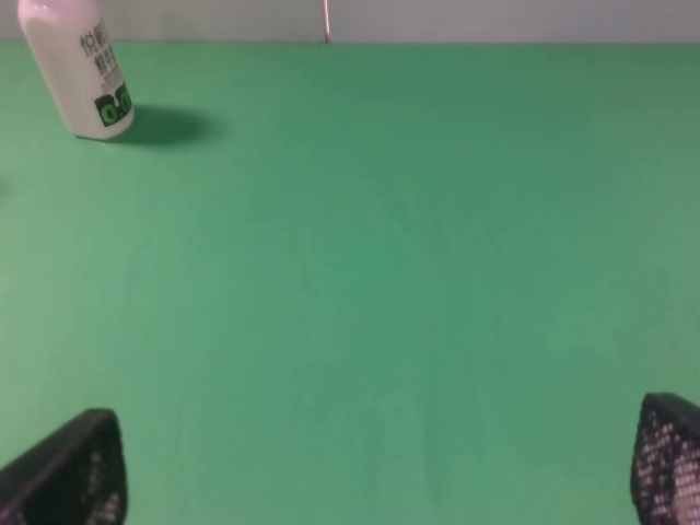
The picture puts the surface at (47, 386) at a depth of 40.9 centimeters.
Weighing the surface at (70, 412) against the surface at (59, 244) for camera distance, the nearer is the surface at (70, 412).
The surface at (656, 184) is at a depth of 52.0 centimeters.
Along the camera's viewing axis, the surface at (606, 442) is 37.9 centimeters out.
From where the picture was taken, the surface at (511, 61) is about 63.8 centimeters away.
